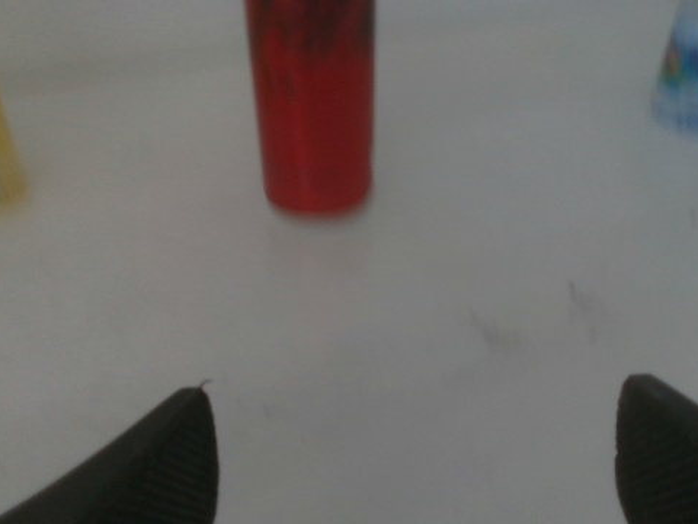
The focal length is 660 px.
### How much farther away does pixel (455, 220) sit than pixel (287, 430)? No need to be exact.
That's about 4 in.

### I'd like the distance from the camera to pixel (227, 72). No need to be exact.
It's about 20 in away.

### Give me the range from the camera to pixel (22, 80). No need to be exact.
The camera is 19 in from pixel (22, 80).

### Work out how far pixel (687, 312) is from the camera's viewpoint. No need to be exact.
Estimated at 11 in.

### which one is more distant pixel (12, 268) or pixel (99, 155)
Pixel (99, 155), it's more distant.

